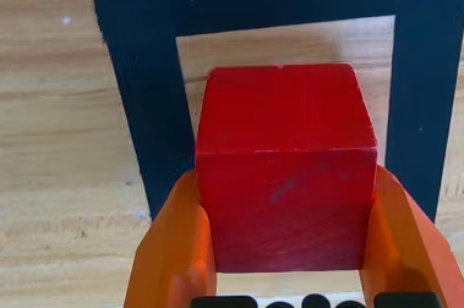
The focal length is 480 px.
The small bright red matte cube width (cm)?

Around 3.9 cm.

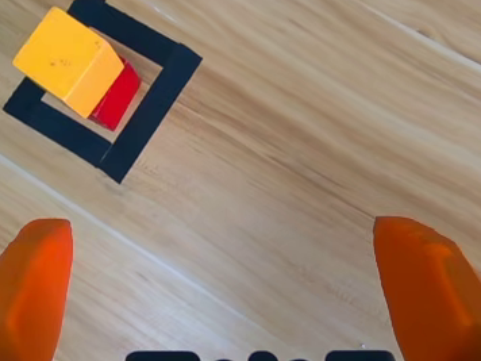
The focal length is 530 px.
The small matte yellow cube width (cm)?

Around 5.0 cm.

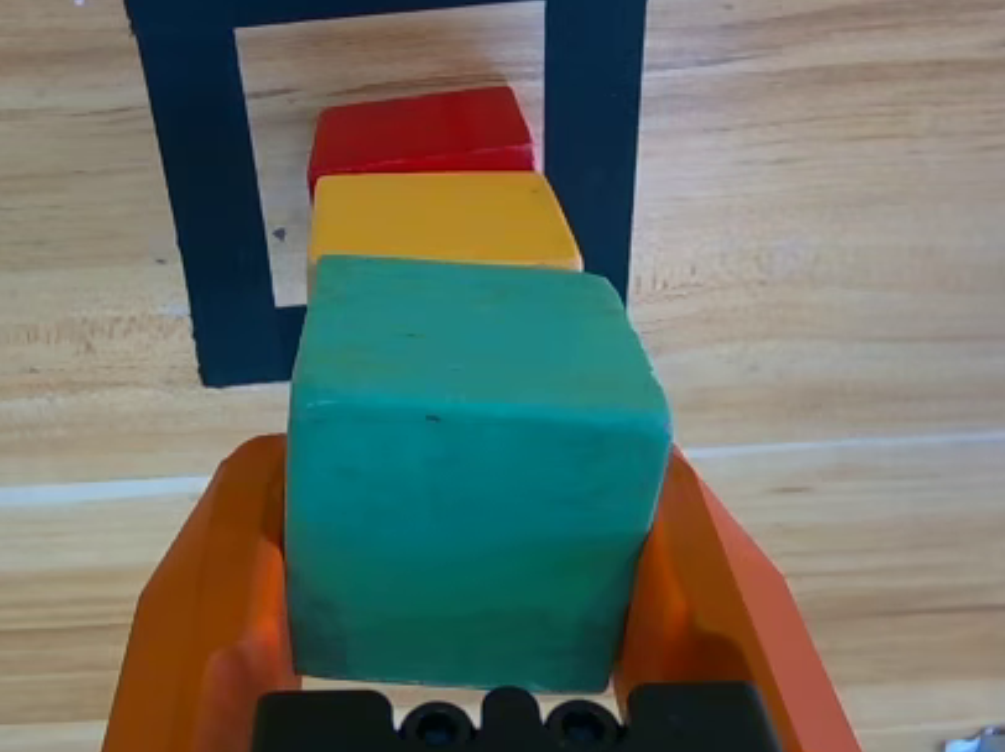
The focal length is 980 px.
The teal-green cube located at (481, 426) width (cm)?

Around 3.9 cm.

